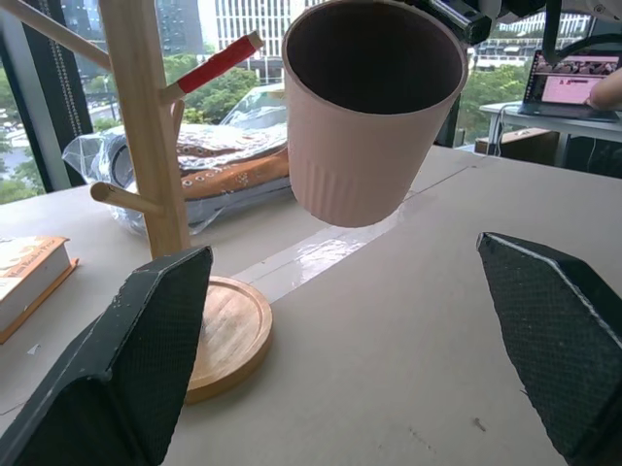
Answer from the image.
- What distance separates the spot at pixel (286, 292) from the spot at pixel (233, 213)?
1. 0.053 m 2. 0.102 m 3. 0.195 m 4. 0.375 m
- 3. 0.195 m
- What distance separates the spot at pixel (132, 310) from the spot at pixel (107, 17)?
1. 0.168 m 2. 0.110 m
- 1. 0.168 m
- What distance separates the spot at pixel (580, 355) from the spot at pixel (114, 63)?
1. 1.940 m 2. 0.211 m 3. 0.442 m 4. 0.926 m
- 2. 0.211 m
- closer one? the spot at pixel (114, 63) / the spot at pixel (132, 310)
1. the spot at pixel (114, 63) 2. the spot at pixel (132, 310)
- 2. the spot at pixel (132, 310)
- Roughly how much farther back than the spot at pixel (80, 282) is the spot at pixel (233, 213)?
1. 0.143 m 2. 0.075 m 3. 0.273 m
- 1. 0.143 m
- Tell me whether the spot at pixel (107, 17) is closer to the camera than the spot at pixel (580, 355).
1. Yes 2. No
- 2. No
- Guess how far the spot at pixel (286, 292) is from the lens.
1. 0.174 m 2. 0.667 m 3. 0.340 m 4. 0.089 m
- 3. 0.340 m
